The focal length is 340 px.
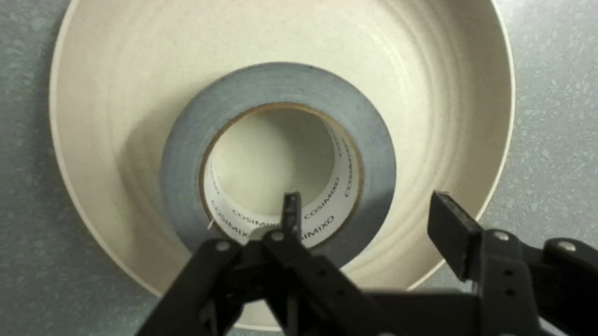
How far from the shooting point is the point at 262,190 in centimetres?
22.3

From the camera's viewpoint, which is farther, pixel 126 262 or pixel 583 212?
pixel 583 212

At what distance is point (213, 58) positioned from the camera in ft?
0.651

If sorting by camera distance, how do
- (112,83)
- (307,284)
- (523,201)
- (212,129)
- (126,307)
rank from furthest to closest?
(523,201) > (126,307) > (112,83) > (212,129) > (307,284)

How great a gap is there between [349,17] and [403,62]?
0.044 meters

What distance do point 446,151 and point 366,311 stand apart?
0.181 m

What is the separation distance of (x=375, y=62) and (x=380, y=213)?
9.7 cm

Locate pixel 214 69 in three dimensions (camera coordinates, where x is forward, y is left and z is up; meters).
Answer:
(0.200, 0.050, 0.058)

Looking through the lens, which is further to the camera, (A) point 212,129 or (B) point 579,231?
(B) point 579,231

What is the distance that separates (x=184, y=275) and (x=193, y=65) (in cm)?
13.6

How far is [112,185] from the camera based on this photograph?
191 millimetres

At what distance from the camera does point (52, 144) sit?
0.203 metres

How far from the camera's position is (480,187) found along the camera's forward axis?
0.223 m

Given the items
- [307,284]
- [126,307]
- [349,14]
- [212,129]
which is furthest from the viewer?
[126,307]

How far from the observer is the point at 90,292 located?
230 millimetres

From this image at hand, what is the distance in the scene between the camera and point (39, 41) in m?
0.189

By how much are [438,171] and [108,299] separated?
0.241 m

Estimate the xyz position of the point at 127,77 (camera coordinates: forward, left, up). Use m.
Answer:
(0.184, 0.093, 0.050)

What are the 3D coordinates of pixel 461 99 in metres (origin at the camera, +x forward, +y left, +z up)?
(0.220, -0.103, 0.045)

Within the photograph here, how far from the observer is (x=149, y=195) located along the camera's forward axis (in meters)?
0.204

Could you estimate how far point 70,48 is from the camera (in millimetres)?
161

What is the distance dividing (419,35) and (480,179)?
0.100 meters
